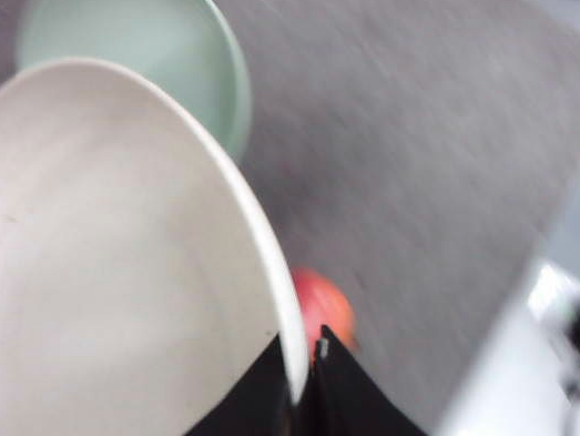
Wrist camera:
measured distance the surface at (253, 128) to the surface at (168, 108): 14.7 inches.
the surface at (435, 0) camera distance: 26.3 inches.
depth of the surface at (82, 206): 7.7 inches.
the surface at (253, 128) depth value: 20.4 inches.
sensor-to-surface at (168, 108) distance: 5.9 inches.
distance from camera to the surface at (47, 394): 7.8 inches.
the surface at (337, 153) depth from viewpoint: 20.6 inches.
the surface at (39, 252) range from camera: 8.2 inches.
